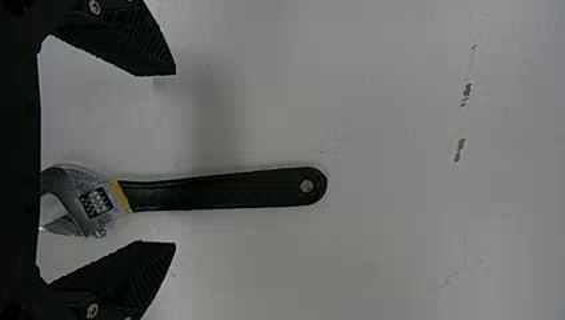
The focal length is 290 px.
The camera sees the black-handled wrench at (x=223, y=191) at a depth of 186 millimetres.
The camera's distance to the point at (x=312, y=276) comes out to 204 millimetres.
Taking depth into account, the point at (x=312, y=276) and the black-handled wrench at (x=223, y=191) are 88 millimetres apart.
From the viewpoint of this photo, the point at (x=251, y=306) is 206 millimetres away.
